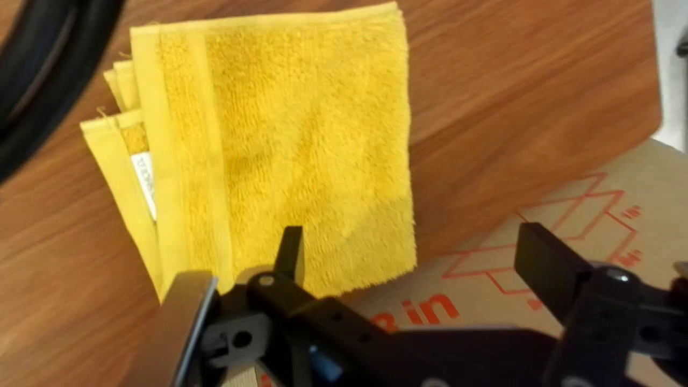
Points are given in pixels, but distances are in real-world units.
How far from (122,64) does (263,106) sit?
0.073m

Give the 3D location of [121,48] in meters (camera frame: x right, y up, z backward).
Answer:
(-0.115, 0.075, -0.202)

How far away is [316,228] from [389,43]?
12.0cm

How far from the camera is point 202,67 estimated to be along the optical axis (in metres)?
0.208

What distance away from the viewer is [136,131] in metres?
0.210

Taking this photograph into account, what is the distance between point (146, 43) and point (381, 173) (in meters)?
0.149

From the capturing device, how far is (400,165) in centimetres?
25.5

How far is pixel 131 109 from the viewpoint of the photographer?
0.208 meters

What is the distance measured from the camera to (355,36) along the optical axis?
0.734 feet

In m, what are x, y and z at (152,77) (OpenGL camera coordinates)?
(-0.100, 0.061, -0.204)

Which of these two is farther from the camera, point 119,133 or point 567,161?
point 567,161

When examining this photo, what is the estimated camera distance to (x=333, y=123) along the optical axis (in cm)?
23.6

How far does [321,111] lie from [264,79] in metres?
0.037

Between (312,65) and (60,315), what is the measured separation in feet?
0.695

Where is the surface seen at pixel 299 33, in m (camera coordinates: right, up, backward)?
(-0.025, 0.088, -0.215)

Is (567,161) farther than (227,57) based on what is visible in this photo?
Yes

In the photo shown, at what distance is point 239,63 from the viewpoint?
0.701 ft

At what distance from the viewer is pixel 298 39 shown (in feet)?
0.706

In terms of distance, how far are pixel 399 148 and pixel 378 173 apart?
21 mm

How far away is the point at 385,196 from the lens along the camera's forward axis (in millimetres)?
259
